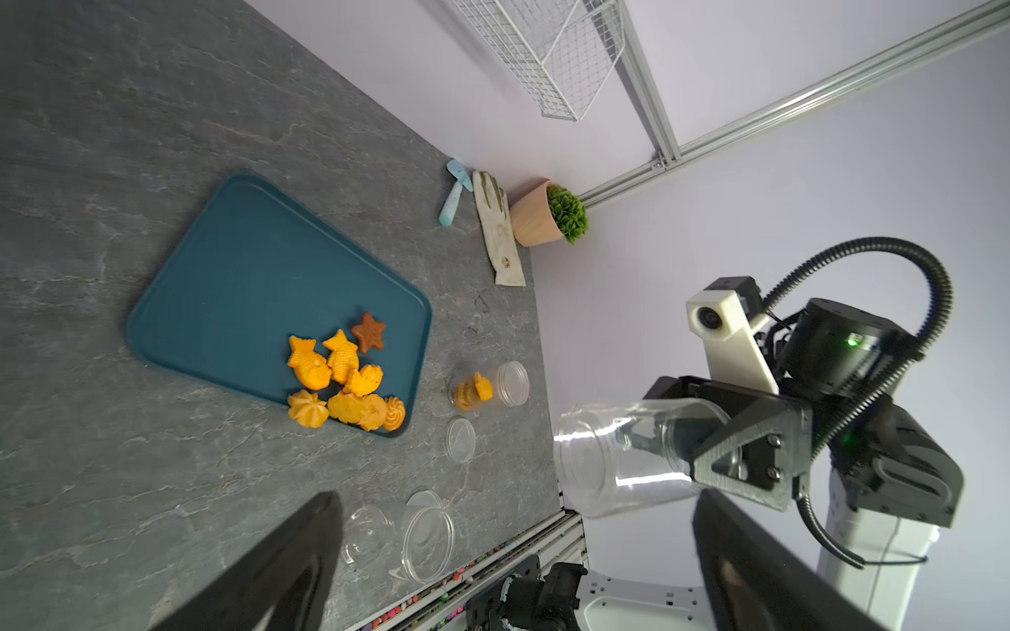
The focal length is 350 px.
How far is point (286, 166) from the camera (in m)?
0.443
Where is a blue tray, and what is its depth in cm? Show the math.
Location: (264, 277)
Edge pixels: (260, 398), (319, 217)
Apparent size = sqrt((319 - 260)^2 + (398 - 217)^2) = 190 px
Physical size: about 21.4 cm
Depth = focal length * physical size / apparent size = 350 * 21.4 / 190 = 39.4 cm
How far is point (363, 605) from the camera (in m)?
0.398
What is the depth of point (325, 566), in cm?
8.8
